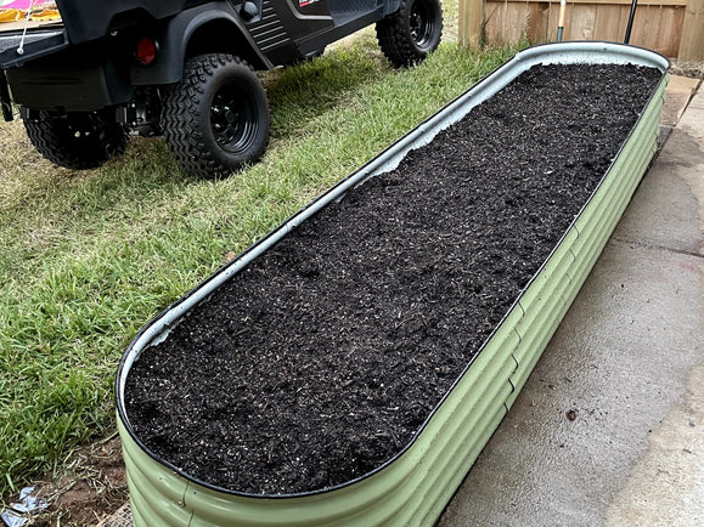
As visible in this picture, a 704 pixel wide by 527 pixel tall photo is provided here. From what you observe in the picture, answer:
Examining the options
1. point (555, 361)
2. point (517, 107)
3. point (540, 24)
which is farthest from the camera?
point (540, 24)

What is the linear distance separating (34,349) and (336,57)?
374 cm

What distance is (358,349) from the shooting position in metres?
1.91

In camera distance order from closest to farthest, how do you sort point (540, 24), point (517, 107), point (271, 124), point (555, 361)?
1. point (555, 361)
2. point (517, 107)
3. point (271, 124)
4. point (540, 24)

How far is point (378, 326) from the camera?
6.59ft

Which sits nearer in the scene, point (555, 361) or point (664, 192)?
point (555, 361)

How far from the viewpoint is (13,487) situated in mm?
1869

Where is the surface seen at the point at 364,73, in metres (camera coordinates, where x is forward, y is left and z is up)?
(5.07, -0.09, 1.37)

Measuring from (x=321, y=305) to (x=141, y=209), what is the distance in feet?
5.22

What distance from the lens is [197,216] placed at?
318cm

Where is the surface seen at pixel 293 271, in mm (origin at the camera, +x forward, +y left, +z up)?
(2246, 185, -24)

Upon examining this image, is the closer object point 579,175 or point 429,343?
point 429,343

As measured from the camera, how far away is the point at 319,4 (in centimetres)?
412

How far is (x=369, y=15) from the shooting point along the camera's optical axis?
15.2 feet

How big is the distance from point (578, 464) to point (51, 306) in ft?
5.94

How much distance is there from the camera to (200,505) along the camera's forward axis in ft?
4.10

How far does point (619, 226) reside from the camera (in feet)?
9.56

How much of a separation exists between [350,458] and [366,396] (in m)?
0.23

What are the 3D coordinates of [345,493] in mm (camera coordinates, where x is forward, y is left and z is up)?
(1229, 11, -392)

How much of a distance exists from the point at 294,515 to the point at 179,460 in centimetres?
42

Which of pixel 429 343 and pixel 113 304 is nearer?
pixel 429 343

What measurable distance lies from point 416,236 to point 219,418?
3.42 ft

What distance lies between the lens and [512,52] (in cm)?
489
